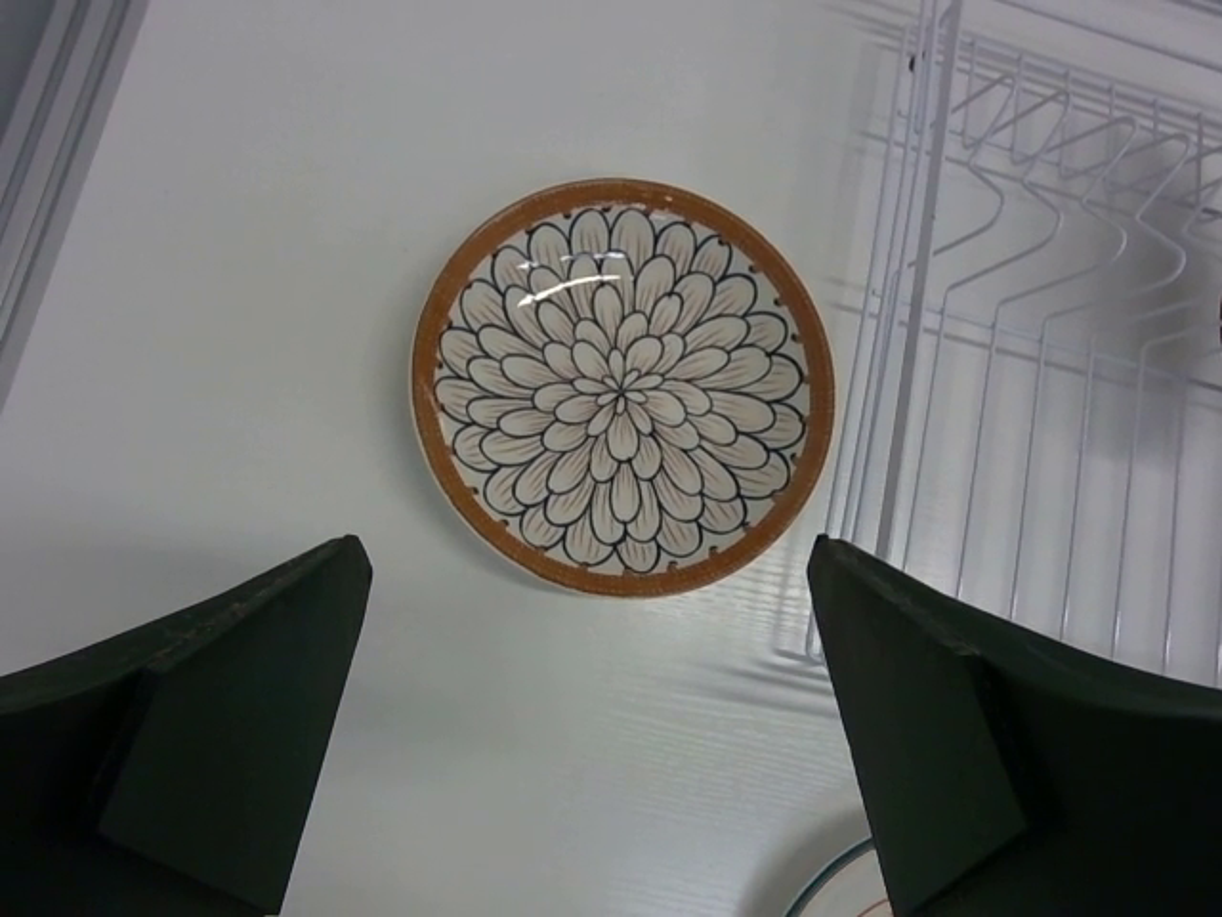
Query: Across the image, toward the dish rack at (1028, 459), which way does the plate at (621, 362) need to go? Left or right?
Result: right
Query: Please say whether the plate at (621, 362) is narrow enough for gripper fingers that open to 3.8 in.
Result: no
